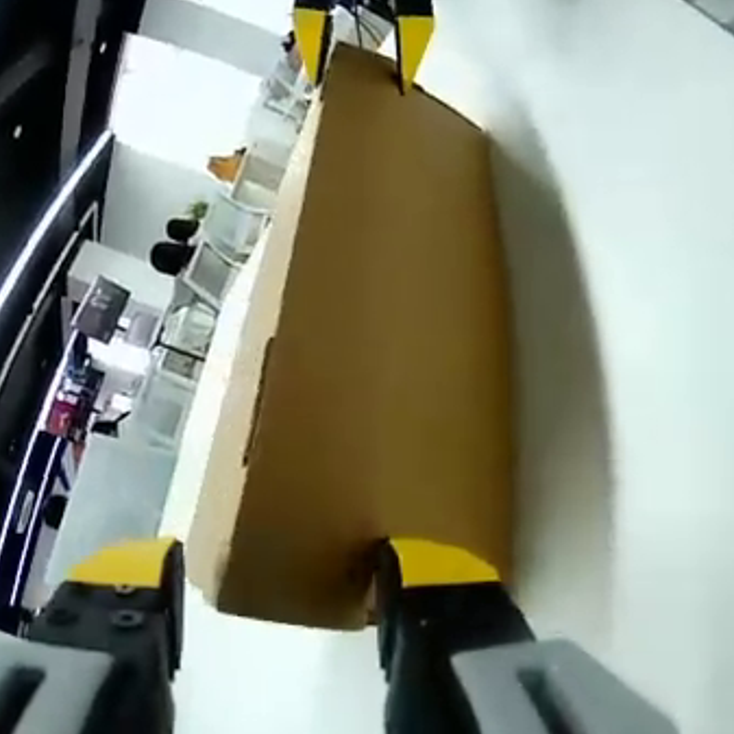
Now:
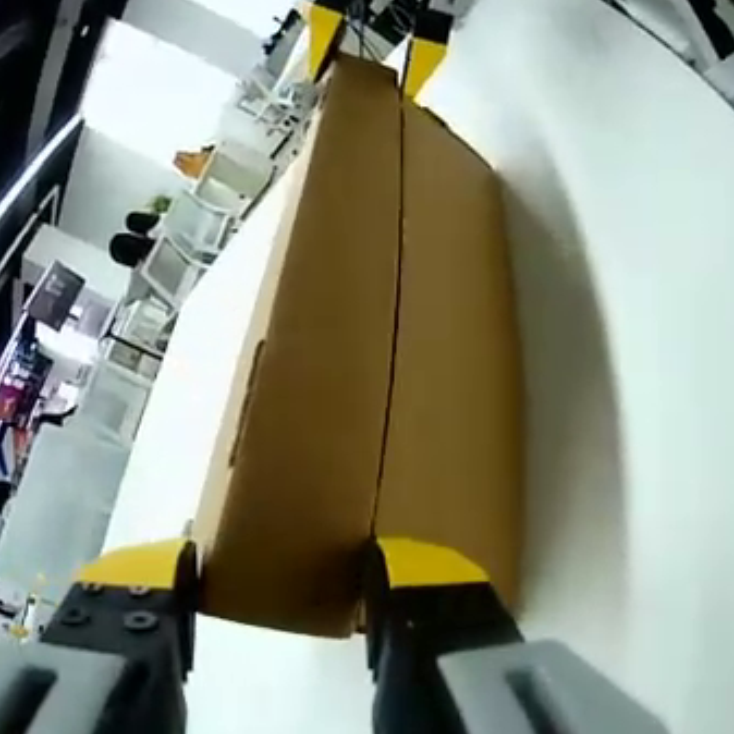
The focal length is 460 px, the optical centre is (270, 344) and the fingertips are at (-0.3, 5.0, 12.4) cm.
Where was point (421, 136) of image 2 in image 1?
[411, 114]
